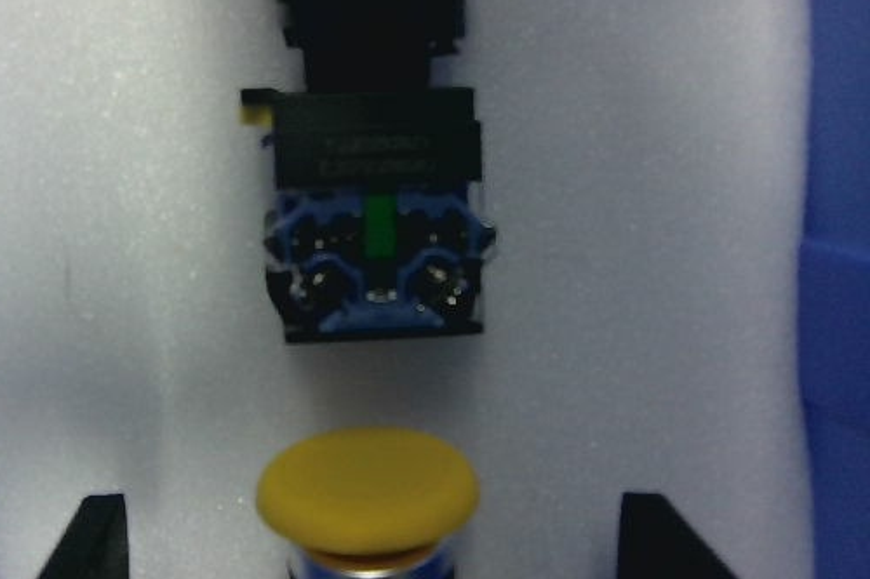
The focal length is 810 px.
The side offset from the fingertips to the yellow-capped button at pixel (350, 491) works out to 7 mm left.
